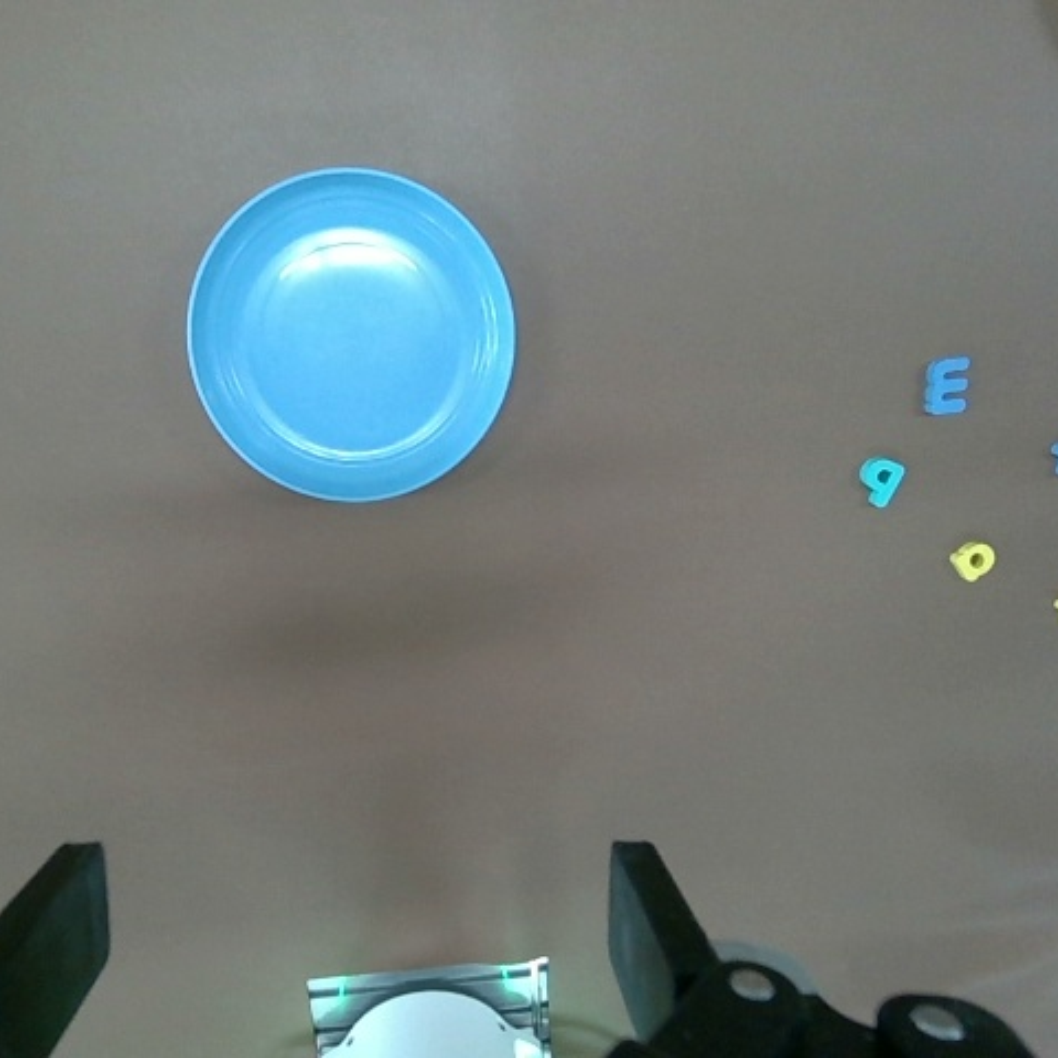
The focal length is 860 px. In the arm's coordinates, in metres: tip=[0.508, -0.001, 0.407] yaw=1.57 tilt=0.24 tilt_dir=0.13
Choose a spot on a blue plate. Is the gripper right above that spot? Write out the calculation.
Blue plate: pixel (351, 320)
Where the gripper would land: (375, 435)
Error right in the image ≈ -0.012 m
Error up in the image ≈ 0.072 m
Image right, in the arm's axes = (cos(yaw), sin(yaw)) = (cos(1.57), sin(1.57)) = (0.001, 1.000)
Image up, in the arm's axes = (-sin(yaw), cos(yaw)) = (-1.000, 0.001)
Move = error right * image right + error up * image up = -0.012 * (0.001, 1.000) + 0.072 * (-1.000, 0.001) = (-0.072, -0.012) m
Goal = tip + move = (0.508, -0.001) + (-0.072, -0.012) = (0.436, -0.013) m
Length of the move = sqrt((-0.072)^2 + (-0.012)^2) = 0.073 m
Lined up (within 0.02 m)? 0.073 >= 0.02, so no
